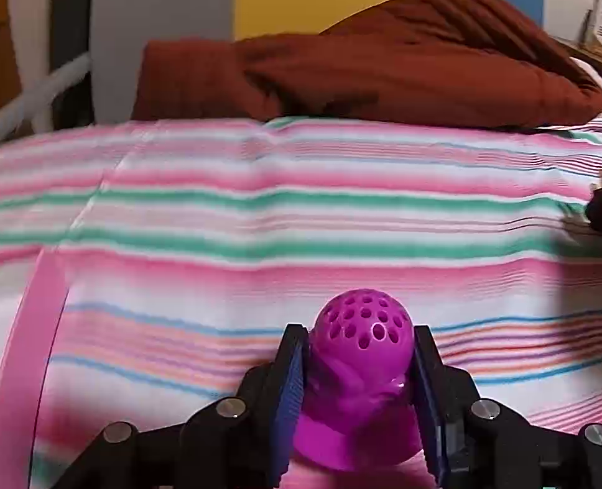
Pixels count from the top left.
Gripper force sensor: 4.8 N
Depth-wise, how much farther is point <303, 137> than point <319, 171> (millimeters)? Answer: 41
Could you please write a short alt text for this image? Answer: A black robotic gripper holds a magenta object with a perforated dome above a colourful striped cloth.
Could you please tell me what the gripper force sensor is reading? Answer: 4.8 N
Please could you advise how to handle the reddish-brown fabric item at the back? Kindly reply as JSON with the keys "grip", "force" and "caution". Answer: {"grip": "pinch a raised fold of the fabric", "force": "gentle but firm", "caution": "lift slowly so it does not drag the striped cloth beneath it"}
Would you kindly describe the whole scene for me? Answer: A black two-fingered gripper is positioned around a magenta object with a rounded, hole-dotted top. Beneath it is a cloth with pink, green, blue and white stripes. A rumpled reddish-brown fabric item lies towards the back.
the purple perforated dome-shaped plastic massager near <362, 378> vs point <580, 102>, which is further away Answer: point <580, 102>
